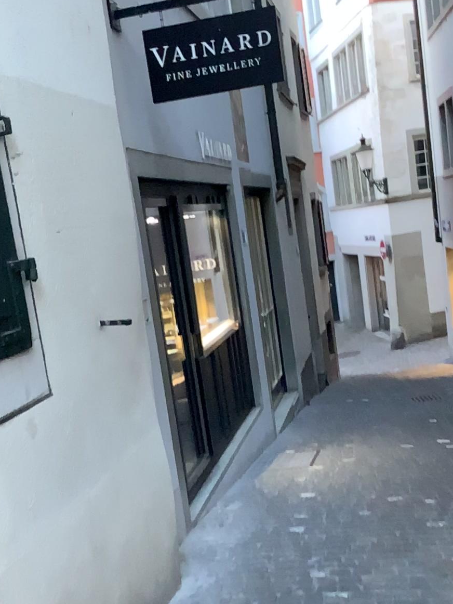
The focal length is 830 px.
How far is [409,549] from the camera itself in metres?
4.06

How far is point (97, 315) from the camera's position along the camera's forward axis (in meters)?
3.06

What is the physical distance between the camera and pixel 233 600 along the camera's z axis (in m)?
3.59

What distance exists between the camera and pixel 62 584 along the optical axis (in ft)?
8.37

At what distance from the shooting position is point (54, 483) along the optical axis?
2.58 meters

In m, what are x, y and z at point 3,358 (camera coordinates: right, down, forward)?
(-0.62, 0.16, 2.33)

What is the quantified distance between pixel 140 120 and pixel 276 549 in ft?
8.40

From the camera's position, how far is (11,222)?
2473mm

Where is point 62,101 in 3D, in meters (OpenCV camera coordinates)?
(-0.58, -0.71, 3.02)

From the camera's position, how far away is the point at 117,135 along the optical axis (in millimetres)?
3482

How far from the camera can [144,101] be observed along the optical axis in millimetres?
4900

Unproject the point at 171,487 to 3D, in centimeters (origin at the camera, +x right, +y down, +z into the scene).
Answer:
(-26, 87, 389)

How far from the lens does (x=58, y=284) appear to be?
2769 millimetres
